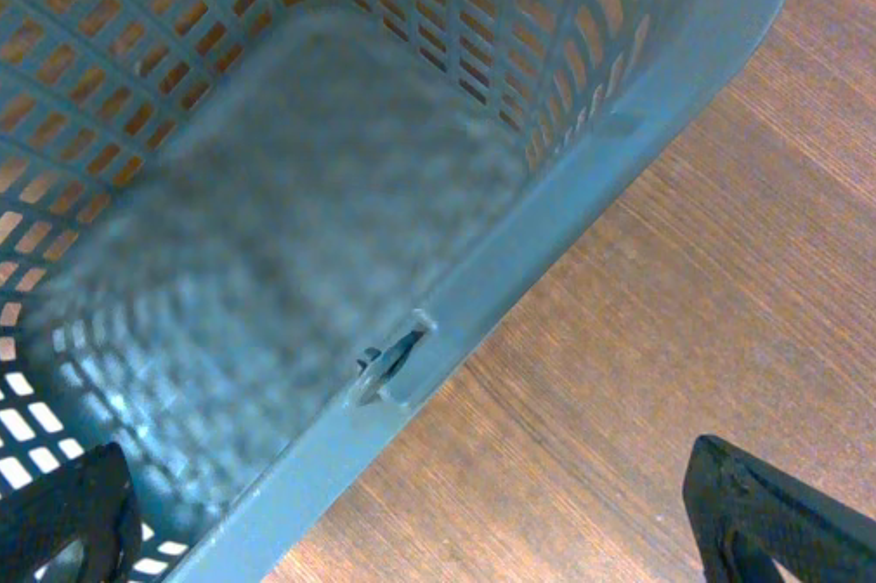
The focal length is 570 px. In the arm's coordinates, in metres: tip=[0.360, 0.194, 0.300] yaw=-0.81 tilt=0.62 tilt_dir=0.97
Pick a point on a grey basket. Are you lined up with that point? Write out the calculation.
Grey basket: pixel (42, 65)
Where the gripper would land if it went straight down: (478, 386)
Error right in the picture ~ -0.216 m
Error up in the picture ~ 0.169 m
Picture right, in the arm's axes = (cos(yaw), sin(yaw)) = (cos(-0.81), sin(-0.81)) = (0.689, -0.724)
Picture up, in the arm's axes = (-sin(yaw), cos(yaw)) = (0.724, 0.689)
Move = error right * picture right + error up * picture up = -0.216 * (0.689, -0.724) + 0.169 * (0.724, 0.689) = (-0.026, 0.273) m
New position = tip + move = (0.360, 0.194) + (-0.026, 0.273) = (0.334, 0.467) m
Length of the move = sqrt((-0.026)**2 + 0.273**2) = 0.274 m
Lined up (within 0.02 m)? 0.274 >= 0.02, so no
